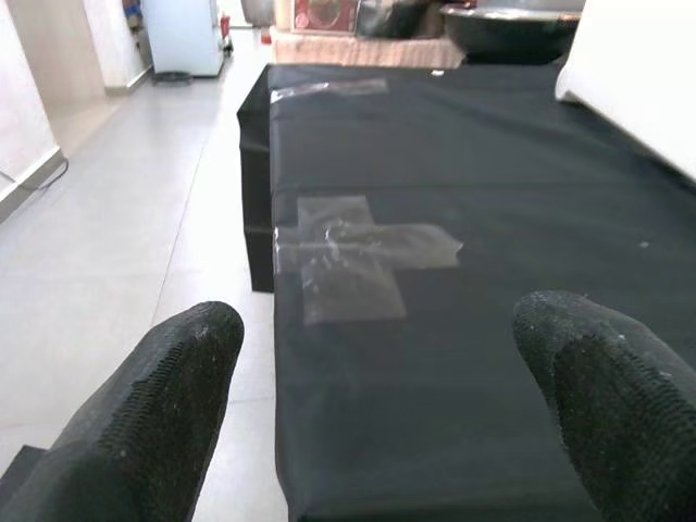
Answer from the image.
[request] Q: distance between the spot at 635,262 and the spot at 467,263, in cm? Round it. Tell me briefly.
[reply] distance from the spot at 635,262 to the spot at 467,263 is roughly 13 centimetres
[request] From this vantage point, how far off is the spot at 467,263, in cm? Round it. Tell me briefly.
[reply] The spot at 467,263 appears at a camera distance of 32 centimetres.
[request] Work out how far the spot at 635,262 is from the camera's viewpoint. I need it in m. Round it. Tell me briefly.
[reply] The camera sees the spot at 635,262 at a depth of 0.32 metres.
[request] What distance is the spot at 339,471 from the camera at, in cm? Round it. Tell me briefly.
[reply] The range from the camera to the spot at 339,471 is 18 centimetres.
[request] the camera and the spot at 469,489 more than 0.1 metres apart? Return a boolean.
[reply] true
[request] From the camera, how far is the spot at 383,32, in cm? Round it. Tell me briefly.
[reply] Along the camera's viewing axis, the spot at 383,32 is 126 centimetres out.
